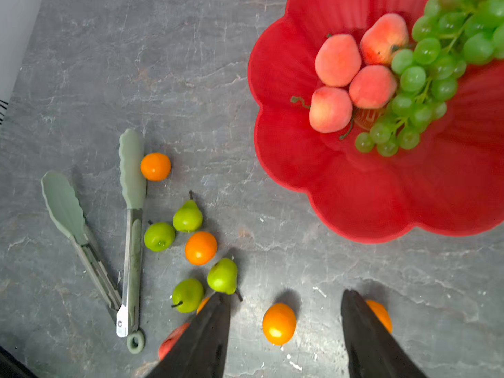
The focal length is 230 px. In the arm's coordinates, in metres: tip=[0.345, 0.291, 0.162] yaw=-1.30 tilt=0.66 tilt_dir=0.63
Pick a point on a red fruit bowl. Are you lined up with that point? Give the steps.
Red fruit bowl: pixel (449, 187)
Where the gripper would land, going straight down: (324, 247)
Error right in the picture ≈ 0.108 m
Error up in the picture ≈ 0.054 m
Picture right, in the arm's axes = (cos(yaw), sin(yaw)) = (cos(-1.30), sin(-1.30)) = (0.267, -0.964)
Picture up, in the arm's axes = (-sin(yaw), cos(yaw)) = (0.964, 0.267)
Move = error right × picture right + error up × picture up = 0.108 × (0.267, -0.964) + 0.054 × (0.964, 0.267) = (0.081, -0.090) m
New position = tip + move = (0.345, 0.291) + (0.081, -0.090) = (0.426, 0.201) m
Length of the move = √(0.081² + (-0.090)²) = 0.121 m
Lined up (within 0.02 m)? 0.121 ≥ 0.02, so no
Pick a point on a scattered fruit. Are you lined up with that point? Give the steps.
Scattered fruit: pixel (278, 323)
Where the gripper would land, going straight down: (324, 247)
Error right in the picture ≈ -0.042 m
Error up in the picture ≈ -0.063 m
Picture right, in the arm's axes = (cos(yaw), sin(yaw)) = (cos(-1.30), sin(-1.30)) = (0.267, -0.964)
Picture up, in the arm's axes = (-sin(yaw), cos(yaw)) = (0.964, 0.267)
Move = error right × picture right + error up × picture up = -0.042 × (0.267, -0.964) + (-0.063) × (0.964, 0.267) = (-0.072, 0.024) m
New position = tip + move = (0.345, 0.291) + (-0.072, 0.024) = (0.273, 0.315) m
Length of the move = √((-0.072)² + 0.024²) = 0.076 m
Lined up (within 0.02 m)? 0.076 ≥ 0.02, so no
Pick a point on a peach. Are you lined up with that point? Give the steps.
Peach: pixel (337, 63)
Where the gripper would land, going straight down: (324, 247)
Error right in the picture ≈ 0.021 m
Error up in the picture ≈ 0.156 m
Picture right, in the arm's axes = (cos(yaw), sin(yaw)) = (cos(-1.30), sin(-1.30)) = (0.267, -0.964)
Picture up, in the arm's axes = (-sin(yaw), cos(yaw)) = (0.964, 0.267)
Move = error right × picture right + error up × picture up = 0.021 × (0.267, -0.964) + 0.156 × (0.964, 0.267) = (0.156, 0.021) m
New position = tip + move = (0.345, 0.291) + (0.156, 0.021) = (0.501, 0.312) m
Length of the move = √(0.156² + 0.021²) = 0.157 m
Lined up (within 0.02 m)? 0.157 ≥ 0.02, so no
